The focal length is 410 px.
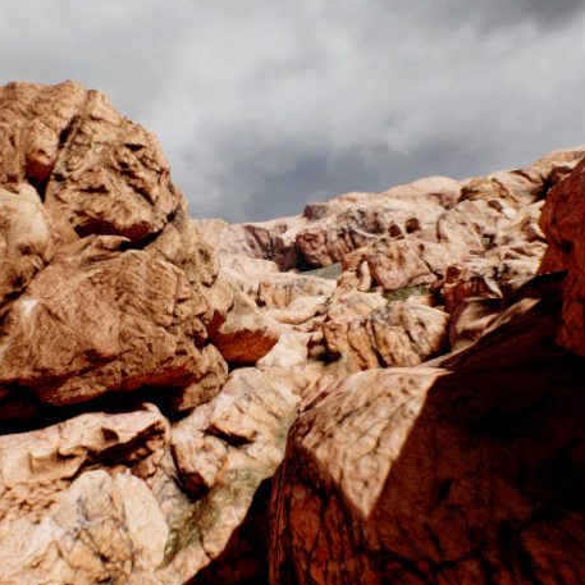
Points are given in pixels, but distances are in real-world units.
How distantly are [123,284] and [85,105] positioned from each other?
14619 millimetres

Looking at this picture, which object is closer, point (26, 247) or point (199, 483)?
point (26, 247)

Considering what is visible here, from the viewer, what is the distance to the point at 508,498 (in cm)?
841

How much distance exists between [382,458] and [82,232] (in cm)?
2566

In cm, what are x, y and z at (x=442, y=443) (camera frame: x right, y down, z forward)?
(339, 346, 1000)

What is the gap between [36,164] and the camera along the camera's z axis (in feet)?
79.0

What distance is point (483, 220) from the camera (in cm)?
5853

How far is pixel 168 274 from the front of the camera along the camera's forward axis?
26729mm

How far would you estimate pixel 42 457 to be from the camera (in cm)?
2102

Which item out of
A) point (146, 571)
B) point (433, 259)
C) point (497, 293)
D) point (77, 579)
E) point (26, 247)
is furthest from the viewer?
point (433, 259)

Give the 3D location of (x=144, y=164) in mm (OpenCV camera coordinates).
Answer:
(-11410, -9801, 29949)

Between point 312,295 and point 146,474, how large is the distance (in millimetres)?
49943

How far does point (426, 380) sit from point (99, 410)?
2177 cm

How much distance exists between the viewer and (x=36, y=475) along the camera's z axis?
816 inches

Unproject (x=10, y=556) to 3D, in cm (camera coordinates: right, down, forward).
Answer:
(-1309, 1220, 1839)

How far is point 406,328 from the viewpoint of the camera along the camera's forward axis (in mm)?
39982

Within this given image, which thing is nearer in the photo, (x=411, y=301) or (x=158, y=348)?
(x=158, y=348)

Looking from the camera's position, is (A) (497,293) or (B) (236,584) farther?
(A) (497,293)

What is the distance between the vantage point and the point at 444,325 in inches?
1612

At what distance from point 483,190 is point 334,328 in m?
37.7

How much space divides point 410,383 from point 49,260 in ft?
75.0

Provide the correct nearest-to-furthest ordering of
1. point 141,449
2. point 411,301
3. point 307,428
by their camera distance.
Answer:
point 307,428 < point 141,449 < point 411,301

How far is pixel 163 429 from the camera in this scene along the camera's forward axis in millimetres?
28635
